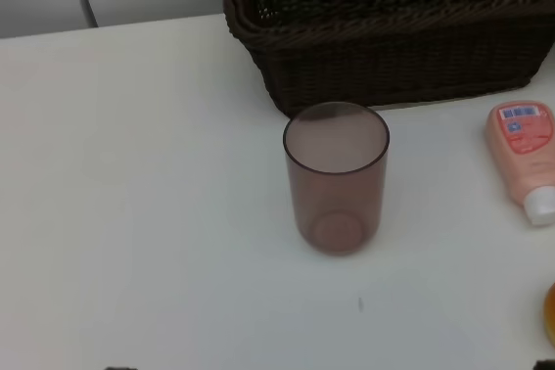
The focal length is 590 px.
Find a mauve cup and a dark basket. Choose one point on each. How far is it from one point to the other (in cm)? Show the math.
Mauve cup: pixel (336, 142), depth ≈ 41.0 cm
Dark basket: pixel (368, 53), depth ≈ 46.8 cm
Offset across the image ≈ 8.3 cm
Depth offset = 46.8 − 41.0 = 5.8 cm
Distance = √(offset across the image² + depth offset²) = √(8.3² + 5.8²) = 10.1 cm
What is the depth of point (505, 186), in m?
0.472
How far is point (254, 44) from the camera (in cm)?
44.7
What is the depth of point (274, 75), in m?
0.480
